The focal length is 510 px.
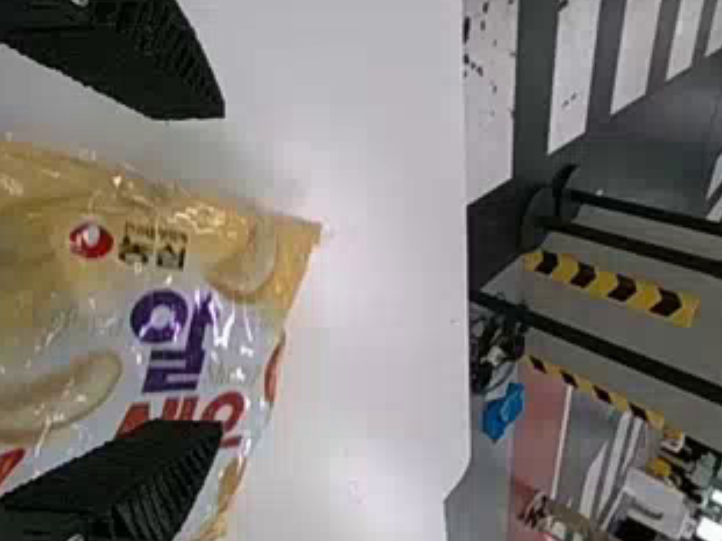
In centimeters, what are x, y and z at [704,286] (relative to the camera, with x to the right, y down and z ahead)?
(152.7, 7.3, 208.0)

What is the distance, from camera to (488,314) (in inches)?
91.78

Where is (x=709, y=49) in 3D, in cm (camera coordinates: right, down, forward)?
(279.6, -178.0, 373.7)

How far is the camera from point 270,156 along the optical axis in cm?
34.6

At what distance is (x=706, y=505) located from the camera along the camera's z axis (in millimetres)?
8357

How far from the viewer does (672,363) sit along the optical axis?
208.4cm

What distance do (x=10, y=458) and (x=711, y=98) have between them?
5538 millimetres

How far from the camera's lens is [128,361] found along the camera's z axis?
0.816ft

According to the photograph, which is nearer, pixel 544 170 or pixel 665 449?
pixel 544 170

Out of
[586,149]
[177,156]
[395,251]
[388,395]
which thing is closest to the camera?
[177,156]

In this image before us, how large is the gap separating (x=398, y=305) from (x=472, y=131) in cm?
145.2

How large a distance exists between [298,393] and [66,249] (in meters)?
0.250

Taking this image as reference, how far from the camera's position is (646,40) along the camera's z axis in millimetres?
2726

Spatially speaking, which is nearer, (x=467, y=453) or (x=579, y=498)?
(x=467, y=453)

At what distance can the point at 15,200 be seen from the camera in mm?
225

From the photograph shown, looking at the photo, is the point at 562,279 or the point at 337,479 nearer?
the point at 337,479

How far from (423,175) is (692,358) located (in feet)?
6.956

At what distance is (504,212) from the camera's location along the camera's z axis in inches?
85.22

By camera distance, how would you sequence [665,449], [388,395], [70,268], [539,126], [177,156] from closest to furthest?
1. [70,268]
2. [177,156]
3. [388,395]
4. [539,126]
5. [665,449]

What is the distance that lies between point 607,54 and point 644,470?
857.4 cm

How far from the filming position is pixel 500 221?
85.05 inches

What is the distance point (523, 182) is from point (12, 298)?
220.6 centimetres

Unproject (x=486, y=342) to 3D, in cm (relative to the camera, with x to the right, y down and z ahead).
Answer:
(60.8, 34.8, 238.2)
